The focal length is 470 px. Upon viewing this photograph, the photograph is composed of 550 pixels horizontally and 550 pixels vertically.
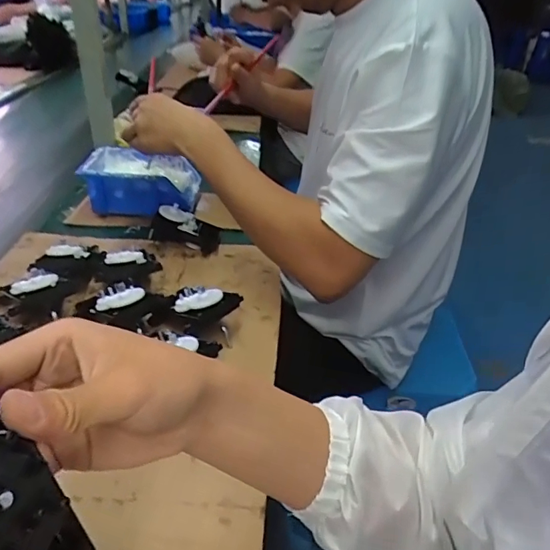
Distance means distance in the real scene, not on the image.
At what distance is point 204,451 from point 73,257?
0.412 meters

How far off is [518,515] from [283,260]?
357mm

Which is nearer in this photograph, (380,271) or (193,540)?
(193,540)

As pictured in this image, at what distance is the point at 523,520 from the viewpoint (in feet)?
0.800

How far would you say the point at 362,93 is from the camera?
0.575 m

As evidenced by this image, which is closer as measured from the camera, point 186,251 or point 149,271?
point 149,271

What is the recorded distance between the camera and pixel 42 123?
5.797ft

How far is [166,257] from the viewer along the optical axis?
70.0cm

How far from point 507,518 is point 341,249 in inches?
12.34

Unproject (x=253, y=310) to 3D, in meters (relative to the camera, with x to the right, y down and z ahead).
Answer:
(-0.028, 0.045, 0.604)

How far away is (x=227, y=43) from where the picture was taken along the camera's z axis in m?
1.897

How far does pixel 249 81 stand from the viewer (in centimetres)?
82.7

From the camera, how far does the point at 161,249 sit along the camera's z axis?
72.0 centimetres

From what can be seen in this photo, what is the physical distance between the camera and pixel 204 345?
0.475 meters

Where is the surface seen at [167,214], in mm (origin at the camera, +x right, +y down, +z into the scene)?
(-162, -91, 716)

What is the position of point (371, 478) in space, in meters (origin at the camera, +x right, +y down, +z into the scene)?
(0.067, 0.141, 0.329)

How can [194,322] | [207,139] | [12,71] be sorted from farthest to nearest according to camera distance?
[12,71] → [207,139] → [194,322]

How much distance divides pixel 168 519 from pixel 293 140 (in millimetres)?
1369

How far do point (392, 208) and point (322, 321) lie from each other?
0.278 metres

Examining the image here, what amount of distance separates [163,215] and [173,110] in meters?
0.161

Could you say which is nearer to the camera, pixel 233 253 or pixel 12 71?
pixel 233 253

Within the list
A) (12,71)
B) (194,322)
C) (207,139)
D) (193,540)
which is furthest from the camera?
(12,71)

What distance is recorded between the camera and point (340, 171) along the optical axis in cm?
52.8
